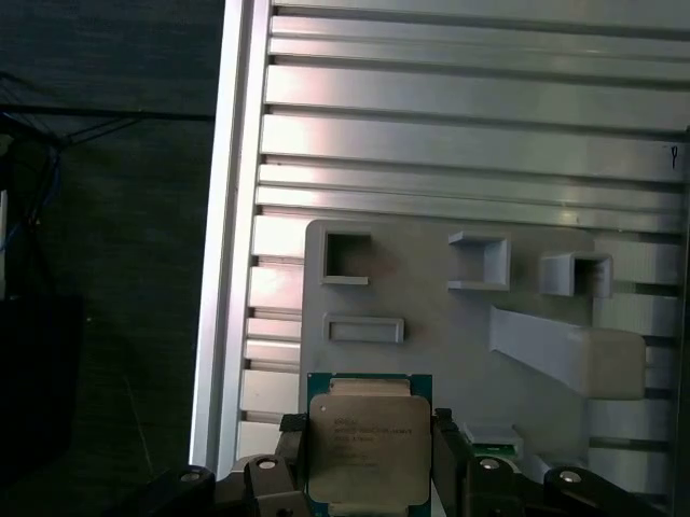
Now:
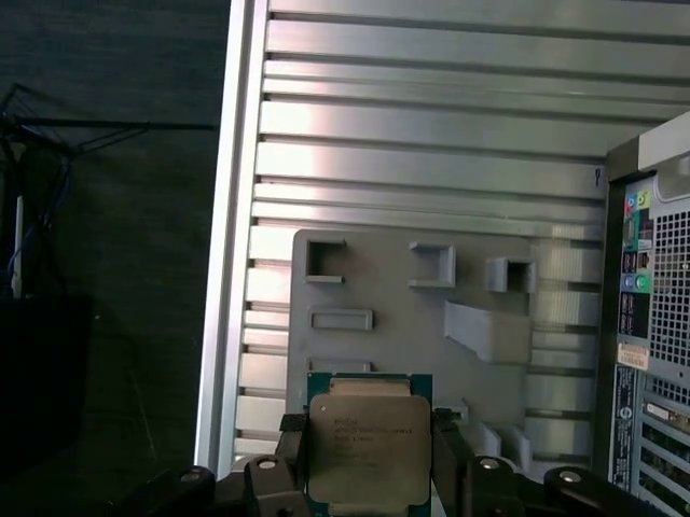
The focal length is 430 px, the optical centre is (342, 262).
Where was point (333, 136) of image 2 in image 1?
[352, 107]
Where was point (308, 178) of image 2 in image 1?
[324, 158]
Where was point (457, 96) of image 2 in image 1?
[503, 59]
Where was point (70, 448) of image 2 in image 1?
[61, 458]
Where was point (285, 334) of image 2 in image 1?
[296, 347]
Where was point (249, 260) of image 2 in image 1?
[252, 256]
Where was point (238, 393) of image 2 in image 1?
[240, 416]
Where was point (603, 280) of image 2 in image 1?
[685, 281]
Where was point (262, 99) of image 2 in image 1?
[268, 63]
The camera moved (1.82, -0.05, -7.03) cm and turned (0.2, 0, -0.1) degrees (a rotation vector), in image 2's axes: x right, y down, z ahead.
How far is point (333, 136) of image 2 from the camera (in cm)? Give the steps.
In image 1: (352, 107)
Lens distortion: small
With the camera's turn undone = (352, 107) rotated by (-0.2, 0, 0.1) degrees = (352, 109)
Disparity in y = 109 − 136 = -27 px
Pixels from centre = 109 − 262 = -153 px
Depth = (focal length × move down − pixels from centre × move ahead) ÷ disparity = (430 × (-0.05) − (-153) × (-7.03)) ÷ (-27) = (-21.5 − 1075.59) ÷ (-27) = -1097.09 ÷ (-27) = 40.6 cm
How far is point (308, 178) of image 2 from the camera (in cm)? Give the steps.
In image 1: (324, 158)
Lens distortion: small
With the camera's turn undone = (324, 158) rotated by (-0.2, 0, 0.1) degrees = (324, 160)
Disparity in y = 160 − 178 = -18 px
Pixels from centre = 160 − 262 = -102 px
Depth = (focal length × move down − pixels from centre × move ahead) ÷ disparity = (430 × (-0.05) − (-102) × (-7.03)) ÷ (-18) = (-21.5 − 717.06) ÷ (-18) = -738.56 ÷ (-18) = 41.0 cm
